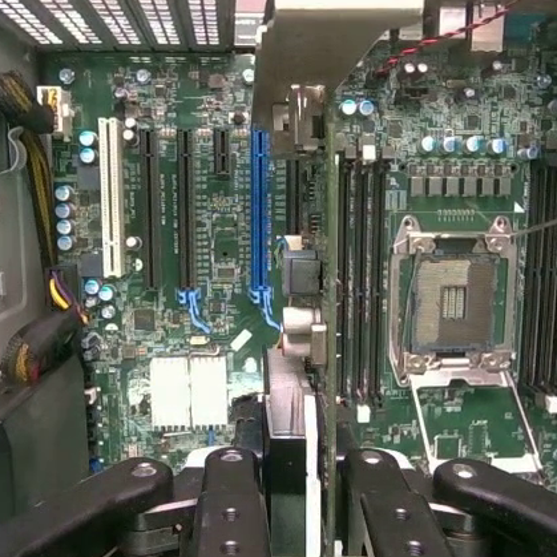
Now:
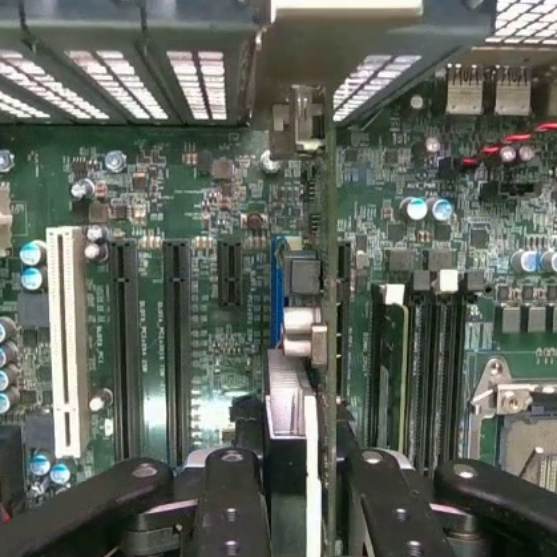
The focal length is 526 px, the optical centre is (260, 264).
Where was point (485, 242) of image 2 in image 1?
[399, 133]
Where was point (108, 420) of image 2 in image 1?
[138, 259]
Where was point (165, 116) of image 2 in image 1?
[178, 42]
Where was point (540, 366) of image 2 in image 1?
[441, 222]
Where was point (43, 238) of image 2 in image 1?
[94, 128]
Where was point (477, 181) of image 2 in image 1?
[393, 90]
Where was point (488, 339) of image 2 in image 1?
[403, 203]
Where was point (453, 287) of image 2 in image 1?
[372, 156]
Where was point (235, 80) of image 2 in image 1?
[222, 4]
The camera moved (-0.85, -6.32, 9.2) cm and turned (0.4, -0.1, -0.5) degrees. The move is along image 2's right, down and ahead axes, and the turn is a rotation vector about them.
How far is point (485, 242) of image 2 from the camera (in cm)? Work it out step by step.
Same point in image 1: (399, 133)
Lens distortion: small
Corrected for the turn = (399, 133) rotated by (-0.4, 0.1, 0.5) degrees = (401, 138)
Disparity in y = 138 − 242 = -104 px
Pixels from centre = 138 − 264 = -126 px
Depth = (focal length × move down − pixels from centre × move ahead) ÷ disparity = (526 × (-6.32) − (-126) × 9.2) ÷ (-104) = (-3324.32 − (-1159.2)) ÷ (-104) = -2165.12 ÷ (-104) = 20.8 cm
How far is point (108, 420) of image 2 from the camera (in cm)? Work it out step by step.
Same point in image 1: (138, 259)
Lens distortion: small
Corrected for the turn = (138, 259) rotated by (-0.4, 0.1, 0.5) degrees = (139, 262)
Disparity in y = 262 − 420 = -158 px
Pixels from centre = 262 − 264 = -2 px
Depth = (focal length × move down − pixels from centre × move ahead) ÷ disparity = (526 × (-6.32) − (-2) × 9.2) ÷ (-158) = (-3324.32 − (-18.4)) ÷ (-158) = -3305.92 ÷ (-158) = 20.9 cm
